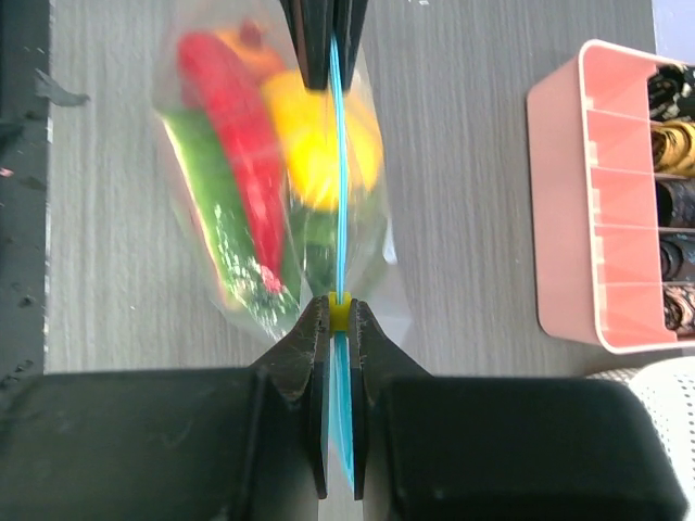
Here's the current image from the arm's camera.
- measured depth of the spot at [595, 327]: 38.7 cm
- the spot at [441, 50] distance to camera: 44.9 cm
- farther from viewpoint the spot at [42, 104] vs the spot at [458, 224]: the spot at [458, 224]
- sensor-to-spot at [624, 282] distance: 47.8 cm
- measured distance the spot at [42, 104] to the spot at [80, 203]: 8.2 cm
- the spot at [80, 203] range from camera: 32.0 cm
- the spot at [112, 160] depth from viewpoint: 33.0 cm
